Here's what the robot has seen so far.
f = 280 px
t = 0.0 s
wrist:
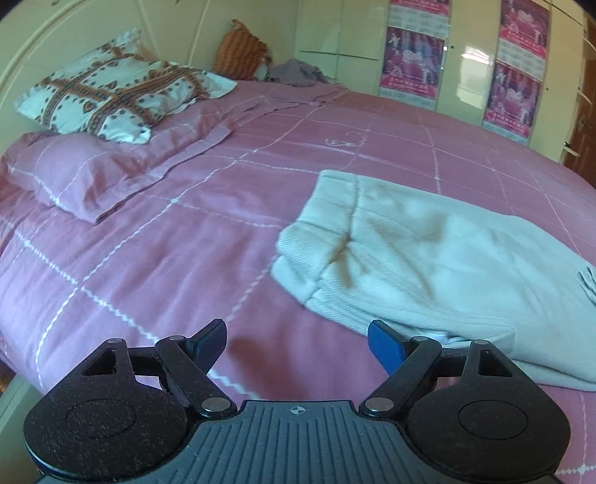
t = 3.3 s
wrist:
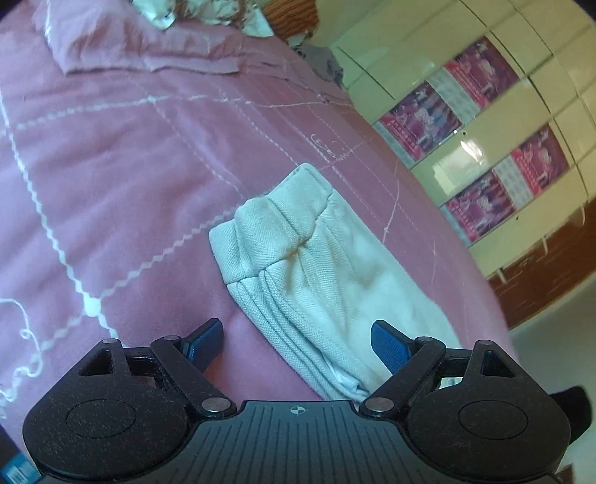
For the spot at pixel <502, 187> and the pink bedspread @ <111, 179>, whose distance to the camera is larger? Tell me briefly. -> My answer is the spot at pixel <502, 187>.
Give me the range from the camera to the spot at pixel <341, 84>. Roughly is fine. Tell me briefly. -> 116 centimeters from the camera.
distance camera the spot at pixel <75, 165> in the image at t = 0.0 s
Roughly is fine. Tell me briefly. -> 28 centimeters.
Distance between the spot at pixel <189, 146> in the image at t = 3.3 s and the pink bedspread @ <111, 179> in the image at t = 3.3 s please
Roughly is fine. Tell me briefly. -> Estimated: 9 centimeters.
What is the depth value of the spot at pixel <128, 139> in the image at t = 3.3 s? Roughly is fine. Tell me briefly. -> About 17 centimeters from the camera.
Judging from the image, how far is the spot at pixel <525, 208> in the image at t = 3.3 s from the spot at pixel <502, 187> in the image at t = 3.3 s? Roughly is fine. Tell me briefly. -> ~28 centimeters
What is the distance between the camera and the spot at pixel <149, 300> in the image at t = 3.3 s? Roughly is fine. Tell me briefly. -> Estimated at 13 centimeters.
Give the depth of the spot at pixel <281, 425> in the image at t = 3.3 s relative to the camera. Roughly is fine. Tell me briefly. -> I'd estimate 5 centimeters.
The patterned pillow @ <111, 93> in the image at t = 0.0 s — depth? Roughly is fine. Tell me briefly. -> It's about 37 centimeters away.
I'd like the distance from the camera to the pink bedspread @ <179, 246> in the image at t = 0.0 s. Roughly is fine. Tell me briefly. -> Approximately 24 centimeters.
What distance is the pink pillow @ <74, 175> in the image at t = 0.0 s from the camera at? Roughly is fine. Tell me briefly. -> Depth: 27 centimeters.
